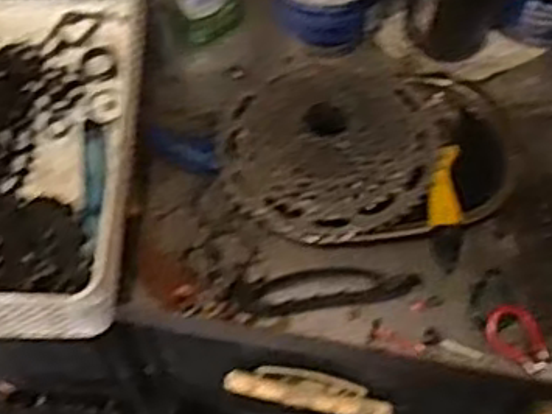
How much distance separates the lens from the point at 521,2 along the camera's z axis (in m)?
0.780

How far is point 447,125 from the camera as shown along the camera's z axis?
0.762 meters

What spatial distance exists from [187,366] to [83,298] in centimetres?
27.8

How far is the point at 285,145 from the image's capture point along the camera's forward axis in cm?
73.3

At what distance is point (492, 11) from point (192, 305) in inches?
13.95

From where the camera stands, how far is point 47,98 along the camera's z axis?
76.8 cm

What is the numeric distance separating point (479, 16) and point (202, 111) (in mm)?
248

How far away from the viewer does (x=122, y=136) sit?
67.2 cm

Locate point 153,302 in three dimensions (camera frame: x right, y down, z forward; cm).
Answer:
(-9.4, 7.3, 70.0)

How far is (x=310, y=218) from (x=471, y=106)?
7.11 inches

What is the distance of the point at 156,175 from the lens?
77.6 centimetres

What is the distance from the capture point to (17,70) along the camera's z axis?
2.539 feet

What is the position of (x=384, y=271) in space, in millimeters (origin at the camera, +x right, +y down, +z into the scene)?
(83, 49, 701)

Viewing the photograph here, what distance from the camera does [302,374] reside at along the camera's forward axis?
769 mm

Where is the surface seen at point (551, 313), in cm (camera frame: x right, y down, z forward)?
(20.7, 8.0, 69.1)

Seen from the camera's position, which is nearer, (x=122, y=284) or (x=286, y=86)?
(x=122, y=284)

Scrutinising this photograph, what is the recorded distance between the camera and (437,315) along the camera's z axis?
0.686 m

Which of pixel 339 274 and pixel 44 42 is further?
pixel 44 42

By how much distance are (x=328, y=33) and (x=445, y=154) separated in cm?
15.6

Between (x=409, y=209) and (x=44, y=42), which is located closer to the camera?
(x=409, y=209)

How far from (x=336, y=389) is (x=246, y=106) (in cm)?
24.9
